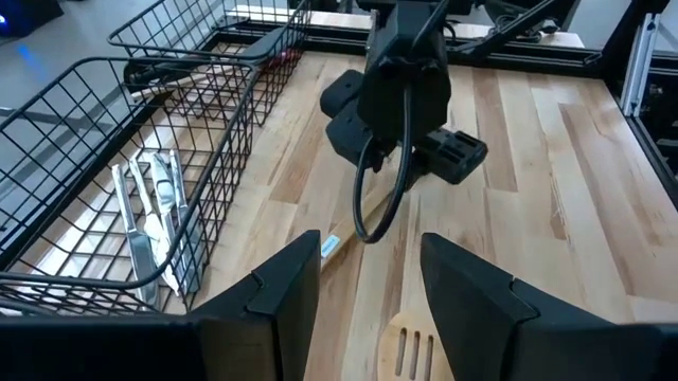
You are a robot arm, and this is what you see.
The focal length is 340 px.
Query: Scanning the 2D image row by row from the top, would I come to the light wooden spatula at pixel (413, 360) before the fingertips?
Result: no
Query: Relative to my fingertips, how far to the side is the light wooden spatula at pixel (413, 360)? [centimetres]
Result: right by 5.2
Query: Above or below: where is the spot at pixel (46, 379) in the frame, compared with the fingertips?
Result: below
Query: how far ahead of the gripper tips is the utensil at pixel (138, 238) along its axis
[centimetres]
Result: 23.6
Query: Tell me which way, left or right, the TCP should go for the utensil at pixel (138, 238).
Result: left
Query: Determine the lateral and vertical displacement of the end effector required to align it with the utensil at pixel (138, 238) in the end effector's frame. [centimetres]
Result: left by 23.3, down by 11.9
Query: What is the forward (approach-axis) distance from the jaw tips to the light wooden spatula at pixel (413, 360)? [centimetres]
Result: 13.1
